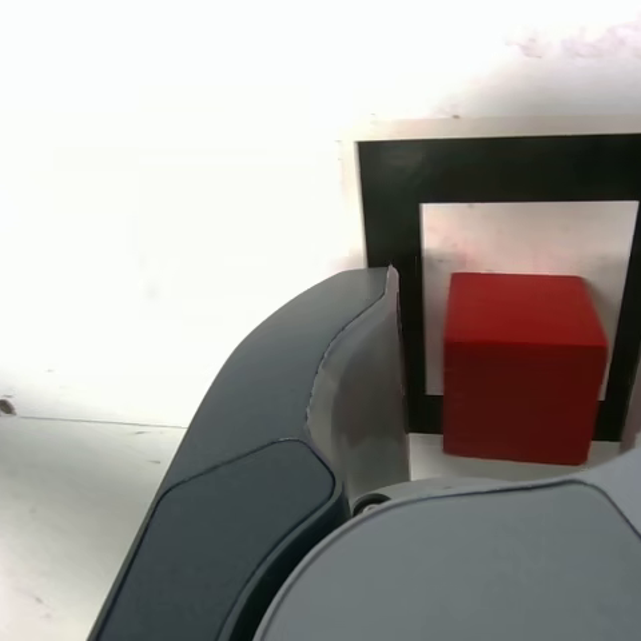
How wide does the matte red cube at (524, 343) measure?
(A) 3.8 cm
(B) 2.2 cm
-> A
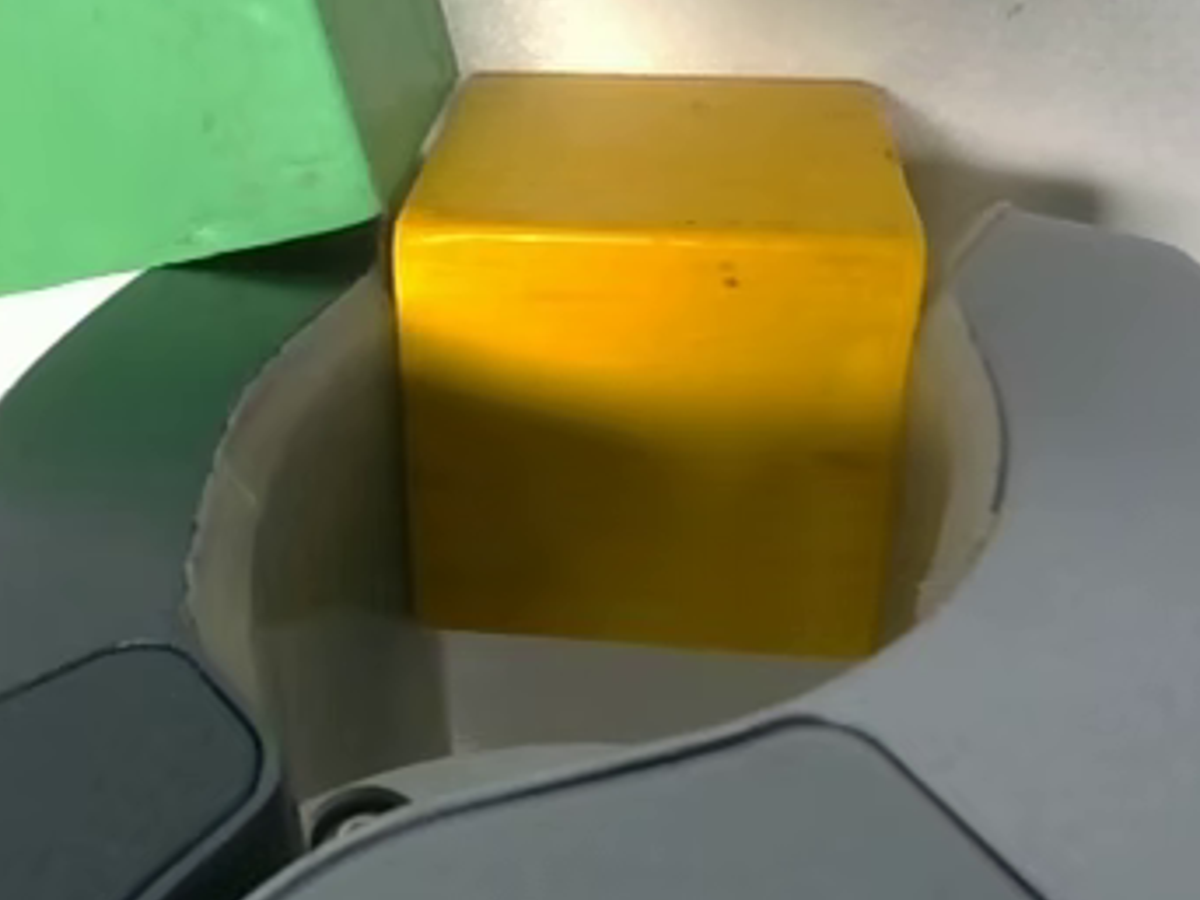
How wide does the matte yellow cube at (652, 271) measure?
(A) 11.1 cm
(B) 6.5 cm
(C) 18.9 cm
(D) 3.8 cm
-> D
